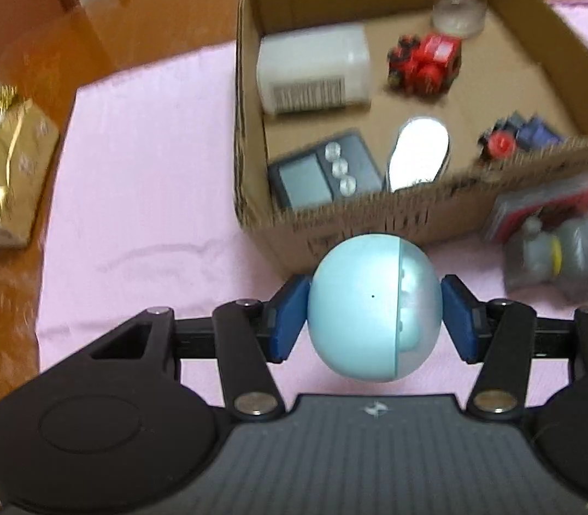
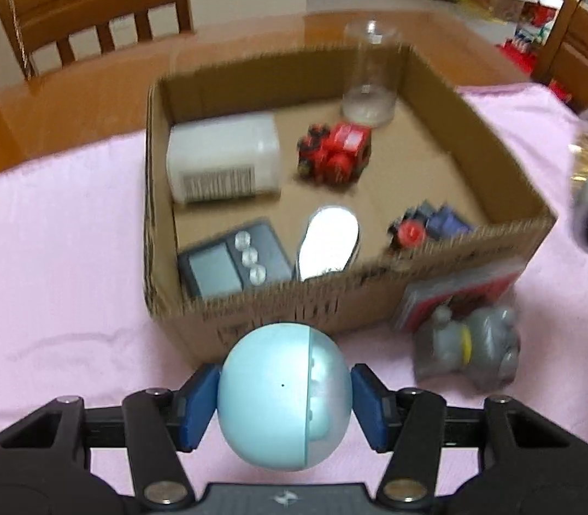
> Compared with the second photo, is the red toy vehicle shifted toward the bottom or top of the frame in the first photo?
Top
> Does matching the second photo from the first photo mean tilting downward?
No
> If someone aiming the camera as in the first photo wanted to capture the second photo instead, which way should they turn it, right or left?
Right
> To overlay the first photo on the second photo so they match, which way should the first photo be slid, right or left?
Left
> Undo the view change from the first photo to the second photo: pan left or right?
Left
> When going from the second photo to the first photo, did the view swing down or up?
Down
